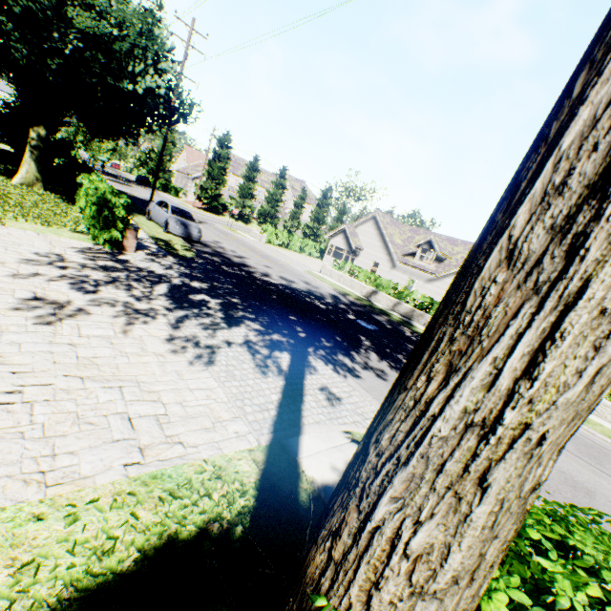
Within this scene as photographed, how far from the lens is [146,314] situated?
22.8ft

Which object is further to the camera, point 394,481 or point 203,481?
point 203,481

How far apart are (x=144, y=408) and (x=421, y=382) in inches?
171

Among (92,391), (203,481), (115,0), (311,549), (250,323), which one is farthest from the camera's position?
(115,0)

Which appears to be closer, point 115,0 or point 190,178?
point 115,0

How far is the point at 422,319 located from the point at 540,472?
19.6 metres

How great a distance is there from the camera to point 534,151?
865mm

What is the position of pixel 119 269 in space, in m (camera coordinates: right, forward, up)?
(-5.55, 9.13, 1.07)

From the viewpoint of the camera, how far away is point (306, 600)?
1127 millimetres

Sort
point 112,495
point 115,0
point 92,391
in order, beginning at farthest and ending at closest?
point 115,0
point 92,391
point 112,495

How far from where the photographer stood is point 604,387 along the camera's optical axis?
0.78 metres

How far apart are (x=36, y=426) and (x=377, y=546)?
4.07 m

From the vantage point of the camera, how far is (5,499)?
2.64 metres

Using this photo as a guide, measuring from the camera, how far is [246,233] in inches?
1467

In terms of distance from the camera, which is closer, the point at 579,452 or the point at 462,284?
the point at 462,284

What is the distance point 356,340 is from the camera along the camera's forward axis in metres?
11.1

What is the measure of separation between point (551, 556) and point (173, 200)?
52.0 metres

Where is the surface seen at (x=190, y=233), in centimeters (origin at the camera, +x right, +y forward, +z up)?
(-647, 1717, 405)

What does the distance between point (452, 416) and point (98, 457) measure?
12.6ft

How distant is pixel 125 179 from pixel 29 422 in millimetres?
64546

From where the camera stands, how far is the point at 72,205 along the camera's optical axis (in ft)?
50.9

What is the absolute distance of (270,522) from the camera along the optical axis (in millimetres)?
3273

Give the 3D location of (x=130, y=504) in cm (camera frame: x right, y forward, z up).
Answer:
(-170, 297, -193)
